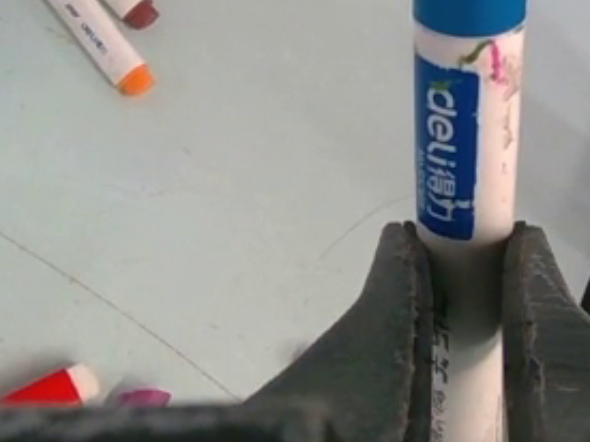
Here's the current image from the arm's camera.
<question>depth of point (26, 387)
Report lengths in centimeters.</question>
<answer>In camera coordinates, point (26, 387) has a depth of 29.6 centimeters.</answer>
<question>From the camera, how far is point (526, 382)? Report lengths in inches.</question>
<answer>Measured from the camera, point (526, 382) is 3.3 inches away.</answer>
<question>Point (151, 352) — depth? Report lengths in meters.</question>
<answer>Point (151, 352) lies at roughly 0.315 meters from the camera.</answer>
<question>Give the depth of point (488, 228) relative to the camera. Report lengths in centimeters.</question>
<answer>The distance between the lens and point (488, 228) is 12.9 centimeters.</answer>
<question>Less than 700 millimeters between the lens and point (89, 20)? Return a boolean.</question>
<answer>True</answer>
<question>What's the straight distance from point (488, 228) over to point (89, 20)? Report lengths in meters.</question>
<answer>The distance from point (488, 228) to point (89, 20) is 0.230 meters.</answer>
